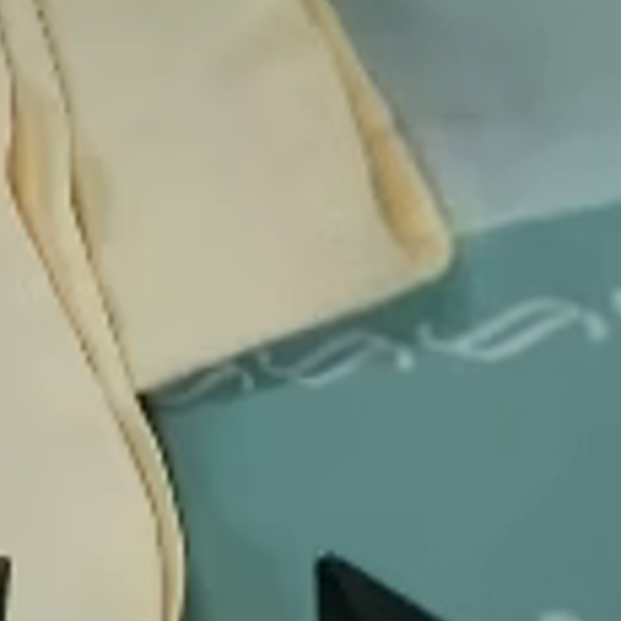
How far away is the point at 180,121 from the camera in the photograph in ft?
0.809

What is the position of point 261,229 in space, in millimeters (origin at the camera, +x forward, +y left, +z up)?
(246, 10, 16)

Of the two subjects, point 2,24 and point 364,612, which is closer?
point 364,612

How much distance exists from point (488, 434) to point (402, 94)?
0.066 m

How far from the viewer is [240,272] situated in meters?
0.251

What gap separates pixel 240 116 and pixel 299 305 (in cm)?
3.9

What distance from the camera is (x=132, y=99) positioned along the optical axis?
0.249 meters

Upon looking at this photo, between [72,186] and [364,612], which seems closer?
[364,612]

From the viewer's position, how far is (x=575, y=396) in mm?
228

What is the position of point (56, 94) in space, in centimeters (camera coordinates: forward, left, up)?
(25.6, 5.3, 4.5)

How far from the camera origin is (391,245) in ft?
0.768

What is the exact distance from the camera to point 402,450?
248mm

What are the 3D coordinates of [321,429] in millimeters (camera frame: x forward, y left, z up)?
(255, -2, -24)

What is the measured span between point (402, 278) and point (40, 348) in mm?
94

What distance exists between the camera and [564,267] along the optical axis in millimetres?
221

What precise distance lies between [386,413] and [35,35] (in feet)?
0.346

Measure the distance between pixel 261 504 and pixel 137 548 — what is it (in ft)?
0.130

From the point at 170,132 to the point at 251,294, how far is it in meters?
0.036

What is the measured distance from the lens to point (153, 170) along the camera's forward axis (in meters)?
0.253

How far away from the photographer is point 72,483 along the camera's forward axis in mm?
292
